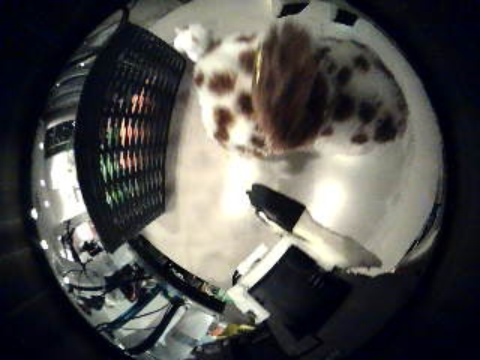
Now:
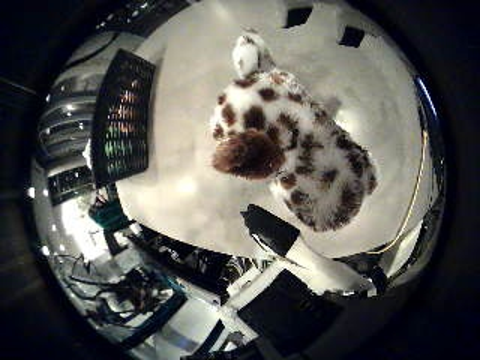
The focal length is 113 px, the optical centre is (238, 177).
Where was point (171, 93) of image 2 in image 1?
[215, 160]
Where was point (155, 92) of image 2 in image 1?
[180, 123]
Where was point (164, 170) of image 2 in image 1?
[189, 234]
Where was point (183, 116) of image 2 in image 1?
[232, 213]
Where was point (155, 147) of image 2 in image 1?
[177, 207]
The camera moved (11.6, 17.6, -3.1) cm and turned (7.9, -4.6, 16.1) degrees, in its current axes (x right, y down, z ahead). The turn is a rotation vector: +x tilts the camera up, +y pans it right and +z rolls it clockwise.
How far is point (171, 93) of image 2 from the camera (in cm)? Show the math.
Same point in image 1: (215, 160)
Lens distortion: too large to triangulate
Depth by eye ≈ 17.5 cm
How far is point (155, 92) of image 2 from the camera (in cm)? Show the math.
Same point in image 1: (180, 123)
Lens distortion: too large to triangulate
Depth by eye ≈ 19.2 cm
